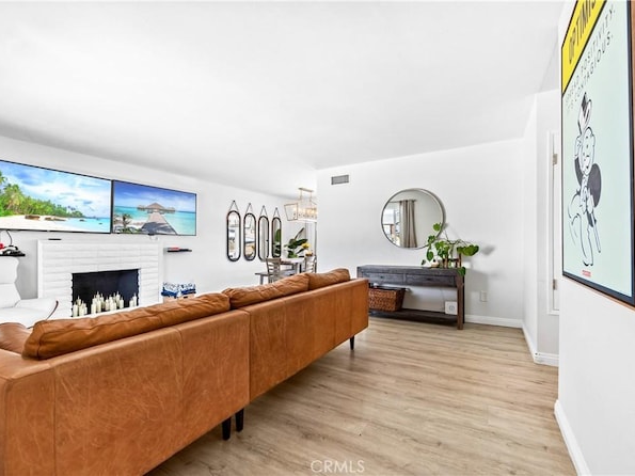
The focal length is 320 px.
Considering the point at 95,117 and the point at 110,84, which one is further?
the point at 95,117

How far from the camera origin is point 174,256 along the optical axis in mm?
5845

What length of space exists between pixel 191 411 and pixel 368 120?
3065 millimetres

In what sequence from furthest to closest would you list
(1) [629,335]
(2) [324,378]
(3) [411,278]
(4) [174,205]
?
(4) [174,205], (3) [411,278], (2) [324,378], (1) [629,335]

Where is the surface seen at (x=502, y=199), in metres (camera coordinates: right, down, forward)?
(2.38, -0.51, 4.23)

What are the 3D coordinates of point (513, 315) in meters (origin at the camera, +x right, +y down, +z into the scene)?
(2.47, 0.97, 4.13)

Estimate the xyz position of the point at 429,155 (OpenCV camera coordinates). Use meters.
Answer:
(1.61, -1.20, 4.70)

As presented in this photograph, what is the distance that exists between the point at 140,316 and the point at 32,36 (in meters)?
1.99

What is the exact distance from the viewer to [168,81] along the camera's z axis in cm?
257

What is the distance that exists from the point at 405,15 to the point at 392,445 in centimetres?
240

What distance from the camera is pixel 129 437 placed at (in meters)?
1.21

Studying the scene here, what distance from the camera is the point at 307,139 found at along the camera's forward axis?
13.3 feet

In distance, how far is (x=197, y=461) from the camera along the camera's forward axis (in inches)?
62.0

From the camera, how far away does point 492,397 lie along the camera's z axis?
7.33 ft

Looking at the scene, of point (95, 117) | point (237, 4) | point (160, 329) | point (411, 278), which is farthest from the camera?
point (411, 278)

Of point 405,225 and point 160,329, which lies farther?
point 405,225

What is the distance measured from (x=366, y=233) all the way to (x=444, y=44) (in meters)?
3.30

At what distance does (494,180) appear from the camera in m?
4.27

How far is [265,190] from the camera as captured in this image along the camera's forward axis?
302 inches

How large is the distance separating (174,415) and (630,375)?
5.47ft

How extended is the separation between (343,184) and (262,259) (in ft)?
11.3

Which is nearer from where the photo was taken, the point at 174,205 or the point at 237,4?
the point at 237,4

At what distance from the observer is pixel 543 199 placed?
2970 mm
